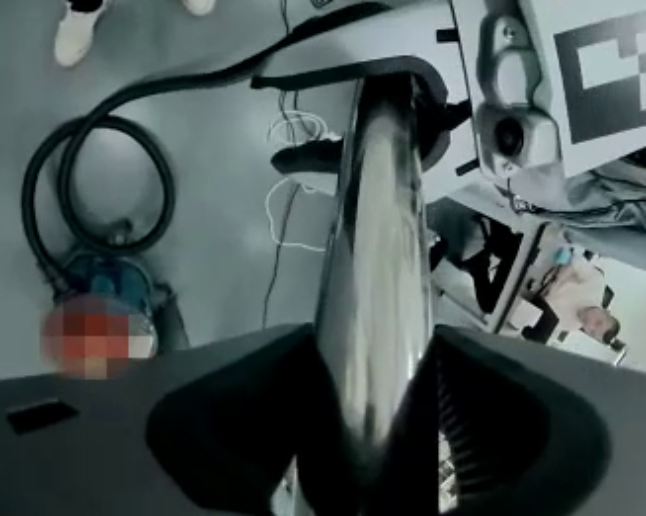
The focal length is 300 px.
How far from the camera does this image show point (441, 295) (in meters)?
2.523

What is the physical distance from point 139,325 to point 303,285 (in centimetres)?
86.3

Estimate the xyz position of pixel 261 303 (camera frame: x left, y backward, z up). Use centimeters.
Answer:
(29.9, -151.0, -22.4)

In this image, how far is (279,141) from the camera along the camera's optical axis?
3.608ft

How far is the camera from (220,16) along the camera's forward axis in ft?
2.528

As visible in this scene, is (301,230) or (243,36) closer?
(243,36)

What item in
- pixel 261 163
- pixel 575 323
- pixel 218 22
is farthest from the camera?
pixel 575 323

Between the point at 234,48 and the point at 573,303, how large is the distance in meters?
2.326

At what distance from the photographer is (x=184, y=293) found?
4.142 ft

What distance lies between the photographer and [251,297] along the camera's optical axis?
146.3 centimetres

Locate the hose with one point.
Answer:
[32, 192]

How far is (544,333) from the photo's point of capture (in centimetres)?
132.0

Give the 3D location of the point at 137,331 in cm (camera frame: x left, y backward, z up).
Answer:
(53.1, -83.6, -22.5)

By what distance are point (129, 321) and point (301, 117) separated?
0.904m

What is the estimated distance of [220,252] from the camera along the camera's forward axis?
125.1 centimetres

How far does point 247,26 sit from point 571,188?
1.193 meters

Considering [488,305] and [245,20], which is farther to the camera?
[488,305]

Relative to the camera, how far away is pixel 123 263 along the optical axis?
39.63 inches
